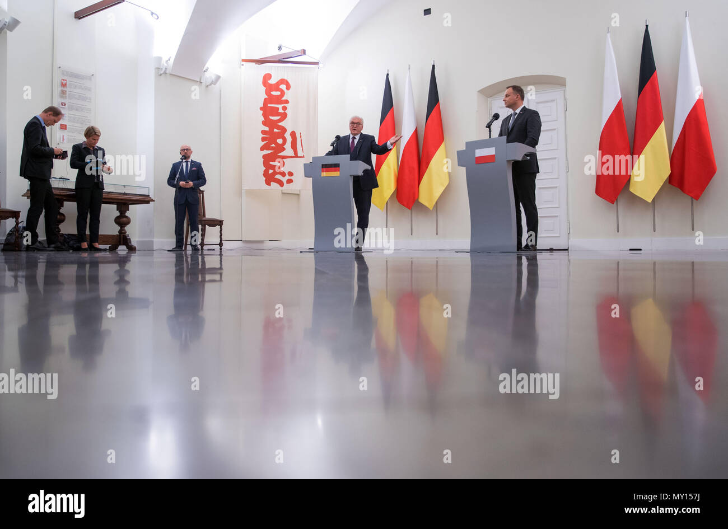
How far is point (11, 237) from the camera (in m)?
4.836
